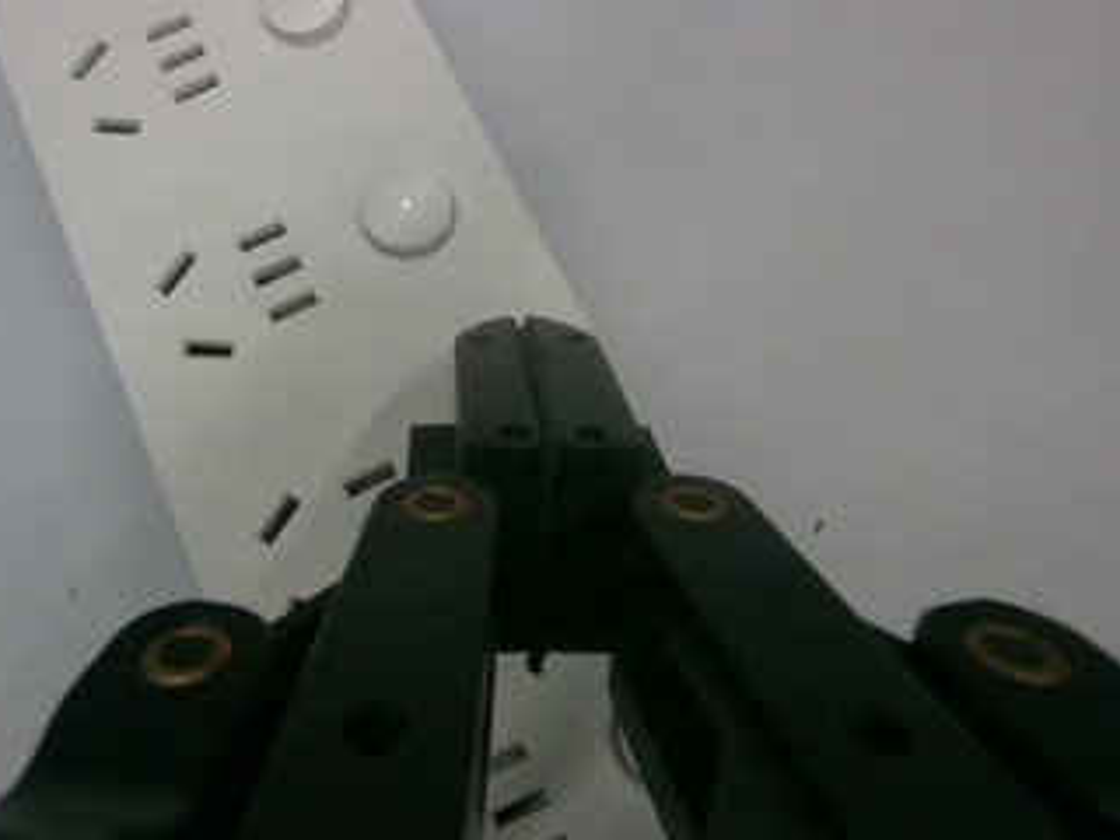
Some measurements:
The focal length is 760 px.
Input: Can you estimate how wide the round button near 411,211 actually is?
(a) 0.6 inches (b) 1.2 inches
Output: (a)
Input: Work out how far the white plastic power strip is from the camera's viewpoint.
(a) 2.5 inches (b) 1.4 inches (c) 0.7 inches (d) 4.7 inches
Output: (d)
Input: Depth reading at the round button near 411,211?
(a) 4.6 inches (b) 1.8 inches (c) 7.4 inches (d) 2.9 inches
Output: (a)
